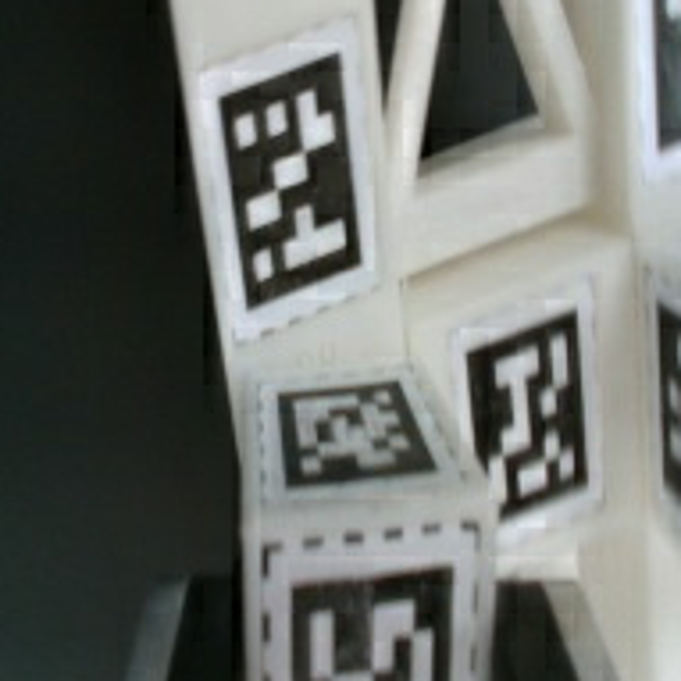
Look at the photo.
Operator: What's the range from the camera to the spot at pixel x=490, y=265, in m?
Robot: Approximately 0.103 m.
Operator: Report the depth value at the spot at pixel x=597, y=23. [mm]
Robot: That's 99 mm.
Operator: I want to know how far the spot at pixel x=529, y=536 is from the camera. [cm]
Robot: I'd estimate 10.7 cm.
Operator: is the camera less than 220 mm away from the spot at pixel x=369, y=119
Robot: Yes
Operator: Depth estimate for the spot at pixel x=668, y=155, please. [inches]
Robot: About 3.8 in.
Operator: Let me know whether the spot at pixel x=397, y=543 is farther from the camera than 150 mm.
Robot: No
